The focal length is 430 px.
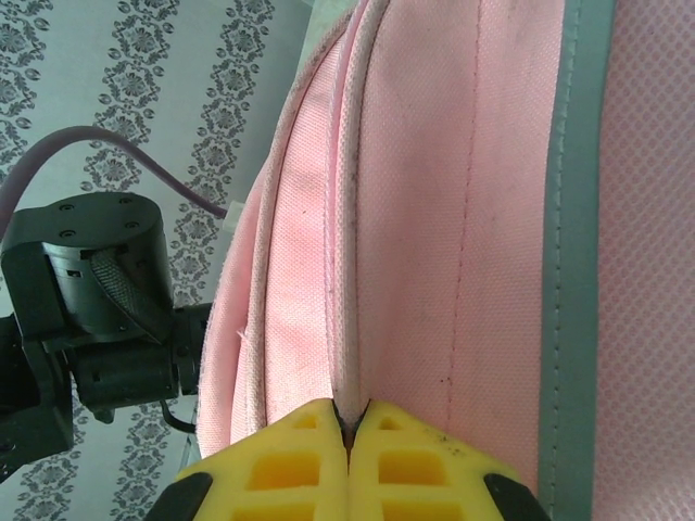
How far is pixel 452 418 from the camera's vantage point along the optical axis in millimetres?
101

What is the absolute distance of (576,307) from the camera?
9.6cm

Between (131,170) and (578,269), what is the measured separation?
639 mm

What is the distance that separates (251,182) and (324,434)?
674mm

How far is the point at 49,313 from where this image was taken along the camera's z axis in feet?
0.666

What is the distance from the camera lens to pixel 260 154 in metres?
0.706

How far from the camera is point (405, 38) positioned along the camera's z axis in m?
0.109

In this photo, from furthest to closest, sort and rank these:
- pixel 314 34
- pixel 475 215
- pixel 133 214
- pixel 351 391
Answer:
1. pixel 314 34
2. pixel 133 214
3. pixel 475 215
4. pixel 351 391

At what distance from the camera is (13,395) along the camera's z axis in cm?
20.8

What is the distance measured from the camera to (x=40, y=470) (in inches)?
25.19

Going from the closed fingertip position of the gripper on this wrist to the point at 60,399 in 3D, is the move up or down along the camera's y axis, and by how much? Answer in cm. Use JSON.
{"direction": "down", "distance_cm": 3.4}

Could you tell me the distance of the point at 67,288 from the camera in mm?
199

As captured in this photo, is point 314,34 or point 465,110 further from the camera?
point 314,34

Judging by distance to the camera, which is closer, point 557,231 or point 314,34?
point 557,231

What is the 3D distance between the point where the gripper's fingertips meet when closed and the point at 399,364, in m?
0.019

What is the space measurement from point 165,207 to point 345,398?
0.629 metres

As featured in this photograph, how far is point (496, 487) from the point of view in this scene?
0.059m

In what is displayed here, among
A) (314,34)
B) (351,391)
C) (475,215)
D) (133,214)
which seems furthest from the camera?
(314,34)

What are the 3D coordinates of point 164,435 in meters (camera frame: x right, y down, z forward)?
(-0.320, 0.298, 0.740)

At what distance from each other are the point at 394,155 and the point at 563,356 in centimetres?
6.1

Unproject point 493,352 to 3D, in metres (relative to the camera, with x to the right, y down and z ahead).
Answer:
(0.035, 0.021, 0.103)

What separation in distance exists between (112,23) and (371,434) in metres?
0.661

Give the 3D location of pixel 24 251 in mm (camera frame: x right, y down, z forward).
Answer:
(-143, -6, 187)

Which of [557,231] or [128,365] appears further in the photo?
[128,365]

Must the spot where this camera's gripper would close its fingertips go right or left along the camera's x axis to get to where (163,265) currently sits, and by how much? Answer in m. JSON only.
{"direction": "left", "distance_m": 0.096}

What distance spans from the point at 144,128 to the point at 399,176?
0.606m

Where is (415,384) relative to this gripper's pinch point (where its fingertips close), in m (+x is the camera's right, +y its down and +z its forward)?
(0.016, -0.007, 0.009)
